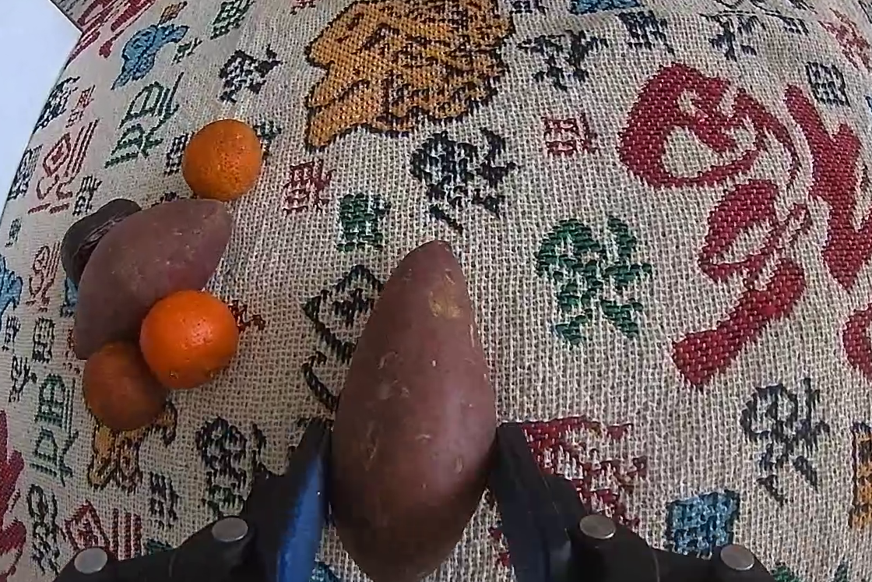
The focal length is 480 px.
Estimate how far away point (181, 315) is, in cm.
13.3
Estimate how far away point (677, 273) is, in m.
0.130
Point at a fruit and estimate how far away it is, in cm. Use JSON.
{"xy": [188, 336], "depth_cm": 13.2}
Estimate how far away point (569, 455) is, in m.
0.124
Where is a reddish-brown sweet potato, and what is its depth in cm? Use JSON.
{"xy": [417, 417], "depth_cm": 10.2}
